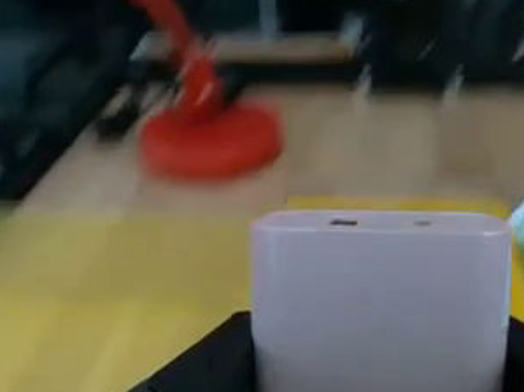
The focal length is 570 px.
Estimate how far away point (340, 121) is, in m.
0.635
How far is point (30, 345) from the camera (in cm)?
37.5
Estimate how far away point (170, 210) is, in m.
0.504
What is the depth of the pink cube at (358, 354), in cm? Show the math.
True size: about 3.8 cm
Edges: (255, 352), (504, 357)
Size in pixels = sqrt((504 - 255)^2 + (357 - 352)^2) = 249 px
Depth = focal length * true size / size in pixels = 570 * 3.8 / 249 = 8.7 cm
